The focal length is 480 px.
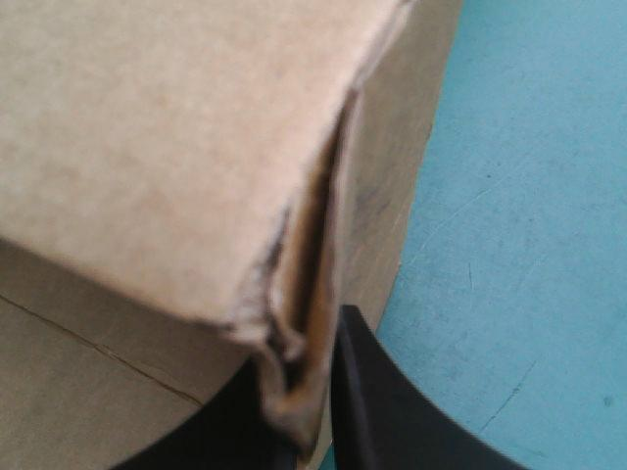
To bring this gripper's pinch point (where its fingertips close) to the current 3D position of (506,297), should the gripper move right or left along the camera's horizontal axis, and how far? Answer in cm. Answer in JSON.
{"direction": "right", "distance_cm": 9.2}

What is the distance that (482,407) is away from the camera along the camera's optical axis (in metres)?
0.215

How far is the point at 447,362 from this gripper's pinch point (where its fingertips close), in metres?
0.124

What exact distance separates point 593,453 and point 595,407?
0.061ft

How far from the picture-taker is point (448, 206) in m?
0.255

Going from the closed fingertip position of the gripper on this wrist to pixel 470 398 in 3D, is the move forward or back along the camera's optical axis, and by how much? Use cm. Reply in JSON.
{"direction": "forward", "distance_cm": 9.5}

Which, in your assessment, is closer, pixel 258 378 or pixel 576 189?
pixel 258 378

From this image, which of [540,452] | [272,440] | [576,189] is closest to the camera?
[272,440]

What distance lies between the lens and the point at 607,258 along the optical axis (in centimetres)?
23.7

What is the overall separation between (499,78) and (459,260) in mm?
116

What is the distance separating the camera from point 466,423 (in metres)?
0.213

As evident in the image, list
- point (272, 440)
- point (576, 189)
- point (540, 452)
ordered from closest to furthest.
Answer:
point (272, 440) < point (540, 452) < point (576, 189)

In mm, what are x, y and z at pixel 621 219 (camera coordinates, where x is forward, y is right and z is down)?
(244, 154, 4)

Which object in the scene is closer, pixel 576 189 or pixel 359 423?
pixel 359 423

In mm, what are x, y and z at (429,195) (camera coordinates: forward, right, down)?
(259, 63, -9)

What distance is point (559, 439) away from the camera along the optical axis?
0.207 m

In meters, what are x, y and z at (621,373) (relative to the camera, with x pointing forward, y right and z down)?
(0.215, 0.137, 0.071)

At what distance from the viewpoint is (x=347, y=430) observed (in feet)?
0.258

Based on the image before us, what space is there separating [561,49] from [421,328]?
18.8 centimetres

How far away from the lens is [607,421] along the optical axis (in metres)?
0.208

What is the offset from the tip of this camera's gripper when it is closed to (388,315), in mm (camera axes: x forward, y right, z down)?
(113, 36, 18)

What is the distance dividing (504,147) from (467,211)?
44 mm

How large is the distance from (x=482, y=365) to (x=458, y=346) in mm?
13

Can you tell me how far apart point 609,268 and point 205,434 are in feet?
0.755

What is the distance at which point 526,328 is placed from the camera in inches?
8.92

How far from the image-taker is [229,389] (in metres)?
0.081

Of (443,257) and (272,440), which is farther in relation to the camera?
(443,257)
